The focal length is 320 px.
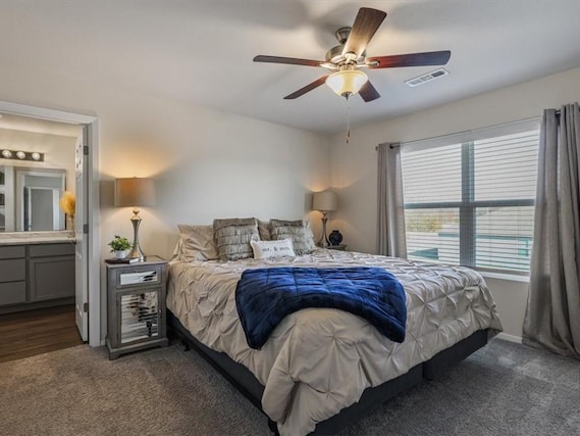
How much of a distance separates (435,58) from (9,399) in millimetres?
3508

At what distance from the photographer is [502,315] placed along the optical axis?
322 centimetres

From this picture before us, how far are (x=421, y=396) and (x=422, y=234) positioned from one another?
221 cm

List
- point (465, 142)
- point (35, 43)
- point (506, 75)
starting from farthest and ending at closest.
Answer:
point (465, 142) → point (506, 75) → point (35, 43)

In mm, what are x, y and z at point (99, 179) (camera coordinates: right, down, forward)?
(-1808, -367, 2965)

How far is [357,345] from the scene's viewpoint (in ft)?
5.01

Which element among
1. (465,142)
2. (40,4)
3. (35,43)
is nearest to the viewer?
(40,4)

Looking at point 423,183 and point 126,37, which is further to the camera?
point 423,183

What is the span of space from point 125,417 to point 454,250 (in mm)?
3471

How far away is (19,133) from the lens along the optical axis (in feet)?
14.4

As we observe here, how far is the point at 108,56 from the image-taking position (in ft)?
8.19

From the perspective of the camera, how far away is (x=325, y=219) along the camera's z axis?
188 inches

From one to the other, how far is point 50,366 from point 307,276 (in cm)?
224

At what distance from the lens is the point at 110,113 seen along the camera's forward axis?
304 cm

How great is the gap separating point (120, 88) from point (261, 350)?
2.86 m

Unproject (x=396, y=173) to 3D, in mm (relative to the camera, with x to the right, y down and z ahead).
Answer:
(1353, -574, 4060)

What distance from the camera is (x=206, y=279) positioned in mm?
2405

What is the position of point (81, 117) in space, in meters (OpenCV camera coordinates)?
(-1.92, -0.92, 2.86)

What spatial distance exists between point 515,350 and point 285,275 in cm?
235

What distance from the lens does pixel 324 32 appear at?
7.17 ft

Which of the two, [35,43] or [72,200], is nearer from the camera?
[35,43]

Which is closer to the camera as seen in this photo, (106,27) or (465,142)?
(106,27)

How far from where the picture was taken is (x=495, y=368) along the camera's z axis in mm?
2537
